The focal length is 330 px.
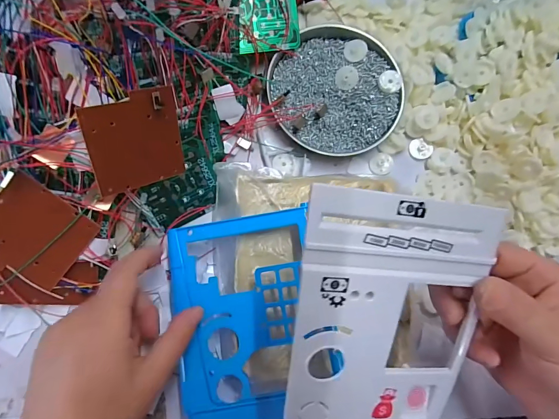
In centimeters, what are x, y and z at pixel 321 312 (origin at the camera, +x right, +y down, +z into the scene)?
(2.1, 5.2, 16.8)

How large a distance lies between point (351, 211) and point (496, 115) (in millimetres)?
270

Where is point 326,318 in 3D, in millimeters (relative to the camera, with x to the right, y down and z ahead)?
(24, 56, 170)

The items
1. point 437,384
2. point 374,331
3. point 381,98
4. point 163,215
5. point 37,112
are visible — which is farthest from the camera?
point 381,98

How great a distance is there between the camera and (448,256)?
181 mm

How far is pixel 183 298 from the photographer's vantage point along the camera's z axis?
0.264m

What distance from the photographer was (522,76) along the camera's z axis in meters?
0.335

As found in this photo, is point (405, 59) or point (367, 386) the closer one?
point (367, 386)

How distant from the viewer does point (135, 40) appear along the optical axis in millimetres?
236

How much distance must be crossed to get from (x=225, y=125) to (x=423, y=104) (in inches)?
8.17

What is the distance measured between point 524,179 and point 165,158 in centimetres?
34.3

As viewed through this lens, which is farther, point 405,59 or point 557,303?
point 405,59

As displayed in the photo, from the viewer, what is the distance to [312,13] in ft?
1.172

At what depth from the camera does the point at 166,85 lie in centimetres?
25.4

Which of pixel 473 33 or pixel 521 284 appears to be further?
pixel 473 33

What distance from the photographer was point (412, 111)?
0.341 meters

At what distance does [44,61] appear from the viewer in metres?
0.220

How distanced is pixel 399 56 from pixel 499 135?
12.9 cm

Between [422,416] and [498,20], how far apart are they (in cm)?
36.8

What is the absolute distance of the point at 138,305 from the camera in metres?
0.242

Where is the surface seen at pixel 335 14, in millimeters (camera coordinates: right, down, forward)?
(59, -208, 353)

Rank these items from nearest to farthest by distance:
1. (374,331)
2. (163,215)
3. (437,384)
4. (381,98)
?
(374,331) < (437,384) < (163,215) < (381,98)

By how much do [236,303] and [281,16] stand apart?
27.0 cm
